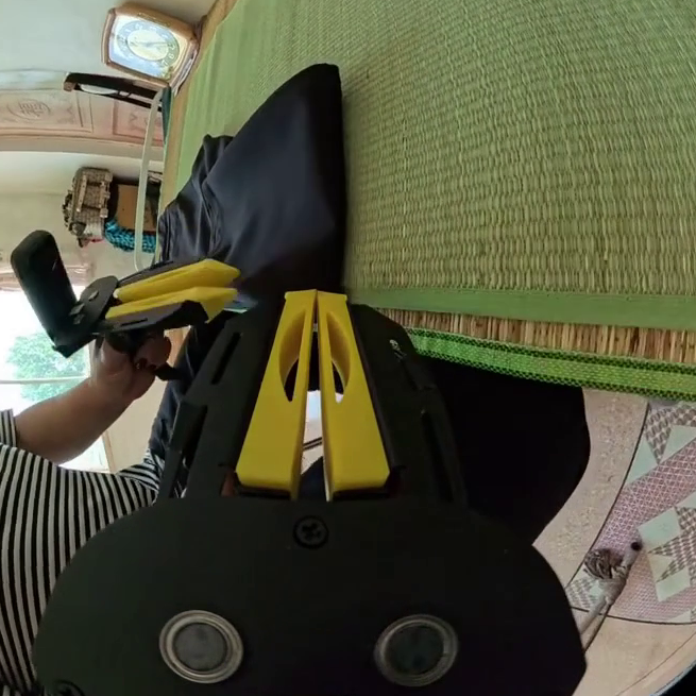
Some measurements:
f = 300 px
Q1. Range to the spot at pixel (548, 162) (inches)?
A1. 4.9 inches

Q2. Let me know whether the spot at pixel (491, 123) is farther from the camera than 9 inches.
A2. no

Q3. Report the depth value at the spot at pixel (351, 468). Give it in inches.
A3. 2.7 inches

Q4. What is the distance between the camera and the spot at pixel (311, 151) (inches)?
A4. 8.8 inches

